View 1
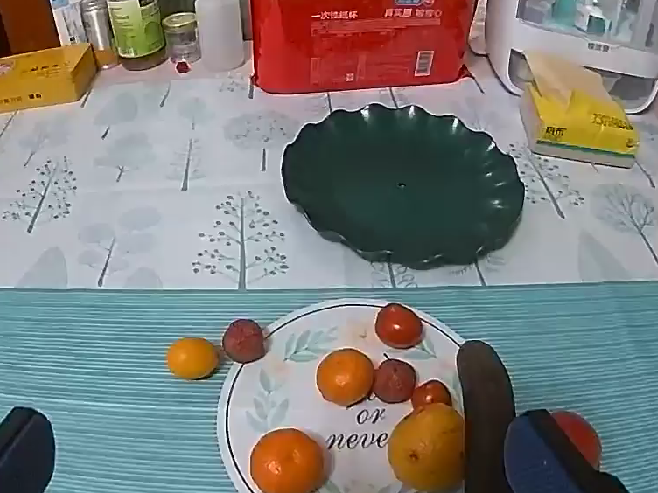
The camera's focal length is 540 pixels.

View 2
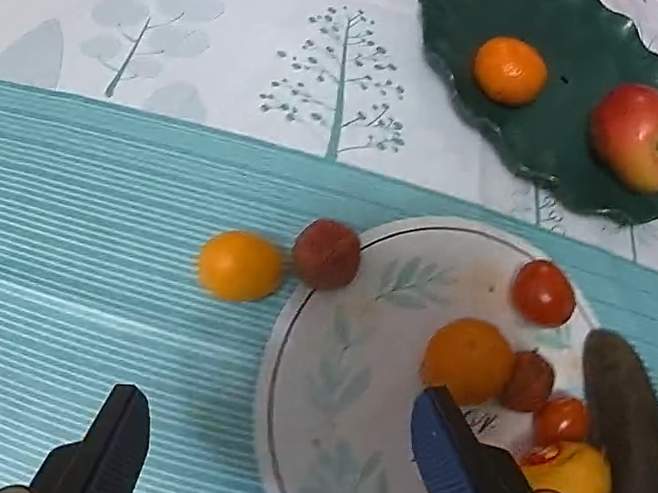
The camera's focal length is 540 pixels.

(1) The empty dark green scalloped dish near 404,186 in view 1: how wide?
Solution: Close to 24.4 centimeters.
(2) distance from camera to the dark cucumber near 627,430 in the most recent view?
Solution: The depth is 20.4 centimeters.
